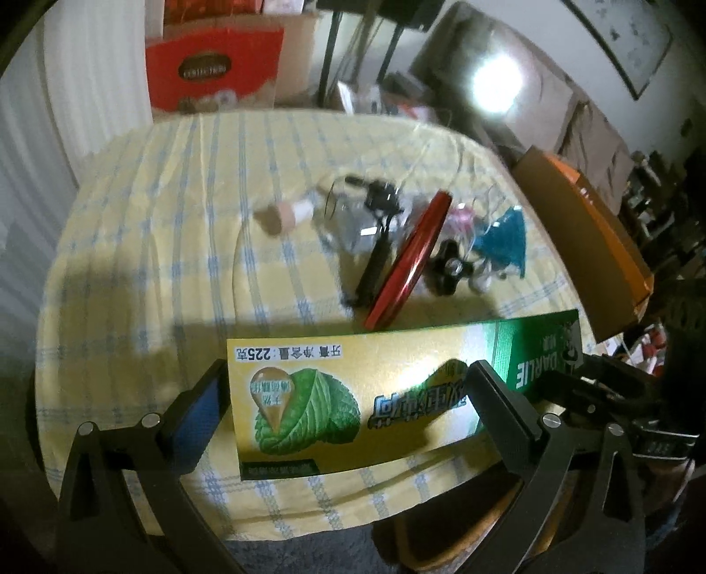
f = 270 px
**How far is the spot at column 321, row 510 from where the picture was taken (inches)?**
Its depth is about 4.6 inches.

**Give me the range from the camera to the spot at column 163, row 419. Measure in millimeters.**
Close to 64 millimeters.

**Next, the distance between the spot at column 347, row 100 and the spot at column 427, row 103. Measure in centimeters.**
Best guess: 36.2 centimeters.

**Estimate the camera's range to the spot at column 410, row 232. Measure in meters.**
About 0.191 meters from the camera.

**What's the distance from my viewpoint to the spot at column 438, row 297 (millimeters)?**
209 millimeters or so.

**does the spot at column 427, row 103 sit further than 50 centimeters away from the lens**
Yes.

